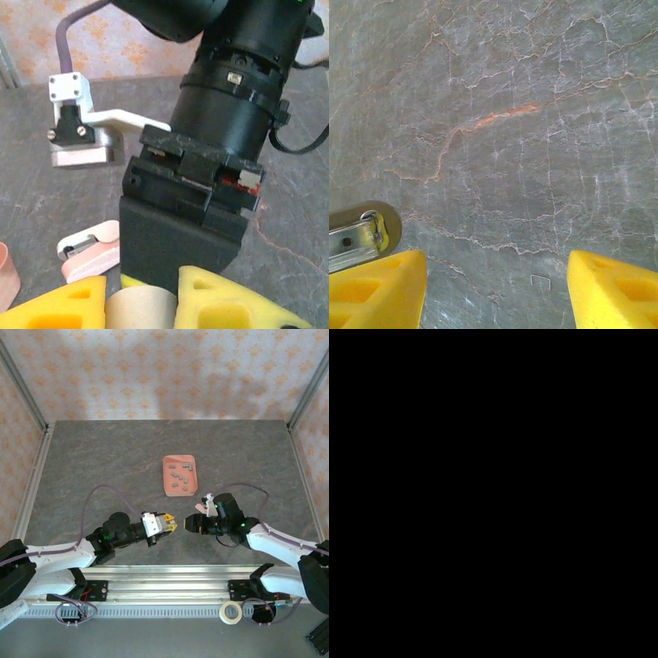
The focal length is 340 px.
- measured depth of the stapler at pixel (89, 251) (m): 0.298
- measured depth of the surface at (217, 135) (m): 0.180
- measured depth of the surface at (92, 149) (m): 0.200
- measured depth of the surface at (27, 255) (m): 0.340
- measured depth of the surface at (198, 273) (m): 0.086
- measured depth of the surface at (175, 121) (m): 0.196
